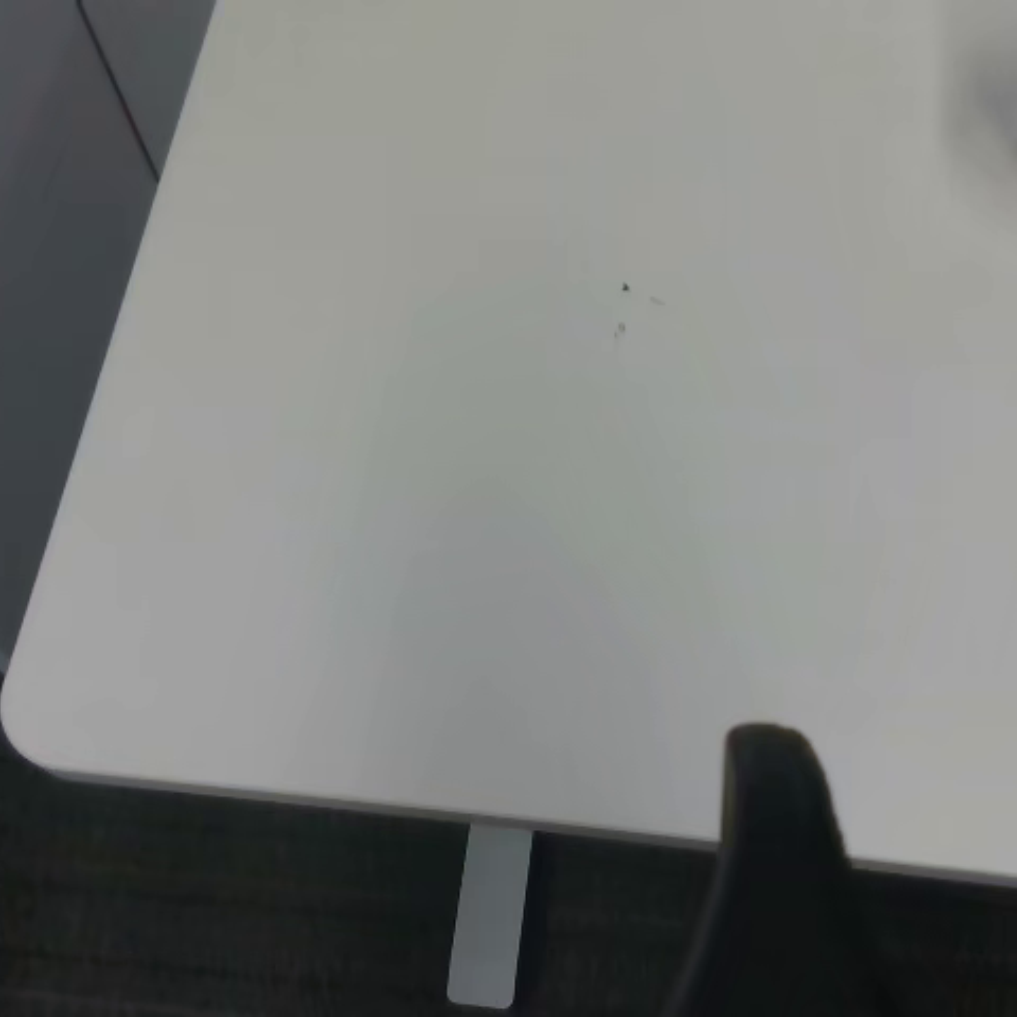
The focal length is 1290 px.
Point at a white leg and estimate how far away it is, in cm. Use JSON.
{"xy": [484, 969], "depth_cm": 127.2}
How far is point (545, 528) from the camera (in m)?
0.538
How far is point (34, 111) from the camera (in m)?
0.942
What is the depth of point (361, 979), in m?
1.286
